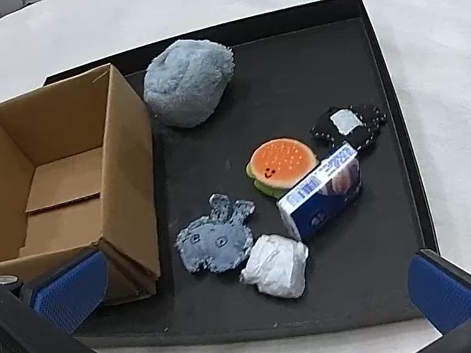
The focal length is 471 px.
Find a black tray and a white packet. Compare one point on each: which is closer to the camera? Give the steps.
Black tray: pixel (395, 127), depth ≈ 39.8 cm
White packet: pixel (275, 265), depth ≈ 31.3 cm
Depths: 31.3 < 39.8
Closer: white packet
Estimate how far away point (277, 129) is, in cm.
43.3
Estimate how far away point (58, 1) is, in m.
0.79
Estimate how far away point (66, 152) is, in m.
0.45
